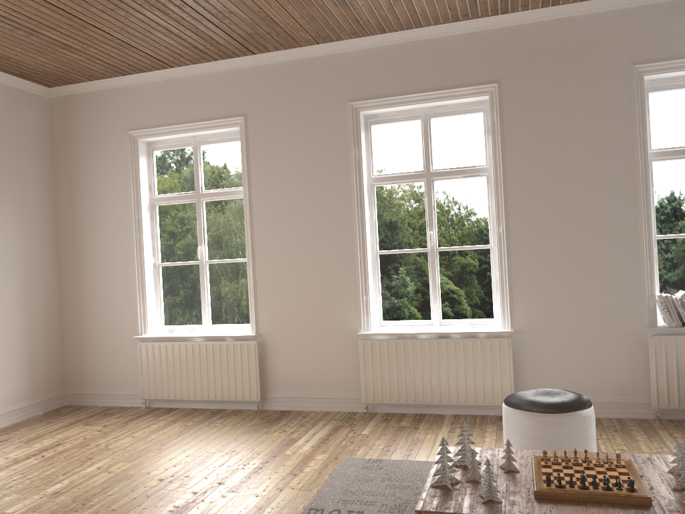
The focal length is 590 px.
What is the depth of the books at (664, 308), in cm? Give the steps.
Edge pixels: (658, 294), (670, 327)
Physical size ≈ 25.7 cm
Size in the image = √((670 - 658)² + (327 - 294)²) = 35 px
Depth = focal length · physical size / size in the image = 590 · 25.7 / 35 = 433.2 cm
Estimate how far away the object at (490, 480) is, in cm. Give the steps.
Edge pixels: (487, 458), (500, 502)
Physical size ≈ 18.8 cm
Size in the image = √((500 - 487)² + (502 - 458)²) = 46 px
Depth = focal length · physical size / size in the image = 590 · 18.8 / 46 = 241.1 cm
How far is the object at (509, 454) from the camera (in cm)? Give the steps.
Edge pixels: (507, 440), (515, 472)
Physical size ≈ 15.2 cm
Size in the image = √((515 - 507)² + (472 - 440)²) = 33 px
Depth = focal length · physical size / size in the image = 590 · 15.2 / 33 = 271.8 cm
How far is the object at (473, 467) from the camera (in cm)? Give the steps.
Edge pixels: (472, 448), (468, 481)
Physical size ≈ 14.6 cm
Size in the image = √((472 - 468)² + (481 - 448)²) = 33 px
Depth = focal length · physical size / size in the image = 590 · 14.6 / 33 = 261.0 cm
